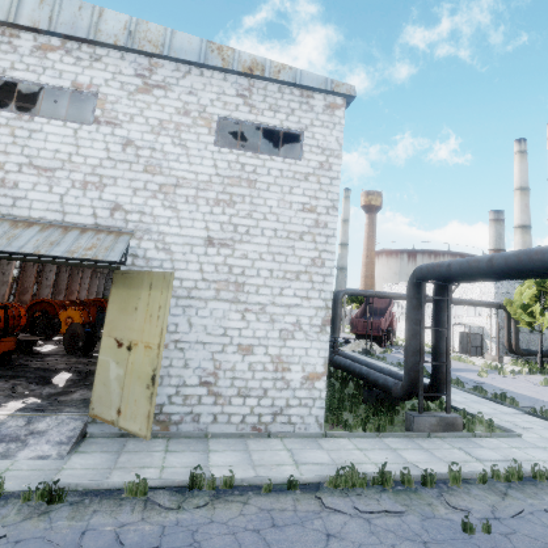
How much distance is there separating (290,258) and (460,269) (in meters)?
5.14

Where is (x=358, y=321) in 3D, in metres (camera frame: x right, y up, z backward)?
(8.48, -4.48, -41.63)

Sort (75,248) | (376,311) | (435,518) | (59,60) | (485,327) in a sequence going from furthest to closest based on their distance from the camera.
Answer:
(376,311) → (485,327) → (59,60) → (75,248) → (435,518)

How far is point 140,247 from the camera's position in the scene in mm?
12721

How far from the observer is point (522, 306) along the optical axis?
1280 inches

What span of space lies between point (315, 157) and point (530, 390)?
64.0 ft

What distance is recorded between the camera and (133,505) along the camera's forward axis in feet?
27.6

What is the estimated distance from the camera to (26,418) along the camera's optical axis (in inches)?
471

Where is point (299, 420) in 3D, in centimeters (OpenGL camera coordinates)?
(85, -426, -1325)

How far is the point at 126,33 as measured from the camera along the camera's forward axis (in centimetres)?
1260

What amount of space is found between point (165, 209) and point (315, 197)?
470 centimetres

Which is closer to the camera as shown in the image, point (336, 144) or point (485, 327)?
point (336, 144)

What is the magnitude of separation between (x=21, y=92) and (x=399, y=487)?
18.6 meters

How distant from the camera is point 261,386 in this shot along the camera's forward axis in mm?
13116

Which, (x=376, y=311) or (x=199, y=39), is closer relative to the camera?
(x=199, y=39)

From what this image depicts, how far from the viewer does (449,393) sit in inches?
547

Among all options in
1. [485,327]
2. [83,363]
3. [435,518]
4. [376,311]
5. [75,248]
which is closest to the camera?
[435,518]

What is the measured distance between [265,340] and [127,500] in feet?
18.3

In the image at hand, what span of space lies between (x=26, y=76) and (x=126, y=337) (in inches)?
321

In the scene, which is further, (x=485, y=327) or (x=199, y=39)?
(x=485, y=327)

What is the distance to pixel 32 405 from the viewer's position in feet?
43.2

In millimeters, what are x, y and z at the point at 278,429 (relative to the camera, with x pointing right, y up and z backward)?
(221, -4448, -13142)

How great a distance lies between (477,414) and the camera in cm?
1677
